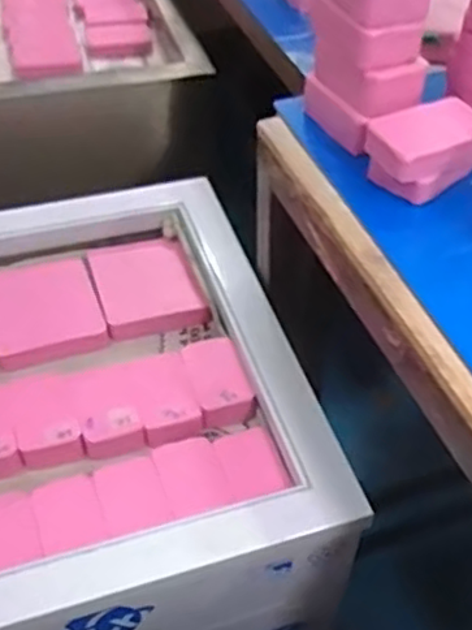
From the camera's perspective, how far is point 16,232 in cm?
71.7

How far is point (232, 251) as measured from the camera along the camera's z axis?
2.303 feet

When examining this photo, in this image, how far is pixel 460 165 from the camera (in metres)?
0.49

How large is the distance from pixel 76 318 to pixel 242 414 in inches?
6.84

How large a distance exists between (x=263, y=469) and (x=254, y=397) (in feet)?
0.21

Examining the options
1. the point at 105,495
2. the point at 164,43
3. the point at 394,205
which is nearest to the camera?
the point at 394,205

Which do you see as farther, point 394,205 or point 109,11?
point 109,11

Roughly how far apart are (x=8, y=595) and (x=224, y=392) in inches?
8.76

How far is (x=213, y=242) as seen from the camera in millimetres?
716

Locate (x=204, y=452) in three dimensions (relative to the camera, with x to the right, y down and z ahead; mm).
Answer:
(-23, 108, 565)

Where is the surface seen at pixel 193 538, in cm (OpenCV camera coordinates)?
(-2.8, 15.0, 48.0)

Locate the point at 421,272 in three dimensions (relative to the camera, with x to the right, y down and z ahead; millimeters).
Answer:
(116, -23, 462)

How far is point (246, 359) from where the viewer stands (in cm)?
61.3

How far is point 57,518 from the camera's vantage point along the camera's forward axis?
20.82 inches

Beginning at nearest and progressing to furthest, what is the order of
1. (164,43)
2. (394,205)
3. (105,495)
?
1. (394,205)
2. (105,495)
3. (164,43)

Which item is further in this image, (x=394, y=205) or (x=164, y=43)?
(x=164, y=43)

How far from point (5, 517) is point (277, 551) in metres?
0.20

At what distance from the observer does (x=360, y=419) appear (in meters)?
1.23

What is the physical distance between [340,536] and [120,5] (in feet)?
2.36

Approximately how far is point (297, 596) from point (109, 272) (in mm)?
338

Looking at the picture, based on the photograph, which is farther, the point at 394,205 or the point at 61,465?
the point at 61,465

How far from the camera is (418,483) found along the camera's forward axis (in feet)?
3.51

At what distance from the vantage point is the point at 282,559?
500mm
